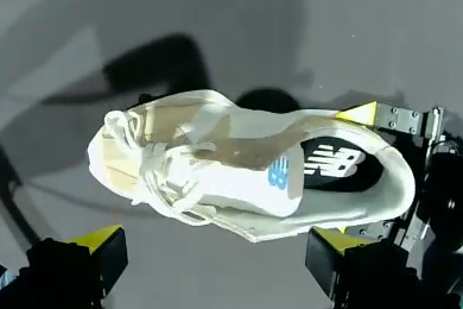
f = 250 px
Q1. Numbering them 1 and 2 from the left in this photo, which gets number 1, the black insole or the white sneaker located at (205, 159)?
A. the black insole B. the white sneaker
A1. B

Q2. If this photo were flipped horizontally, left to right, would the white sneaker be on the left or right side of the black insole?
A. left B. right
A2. B

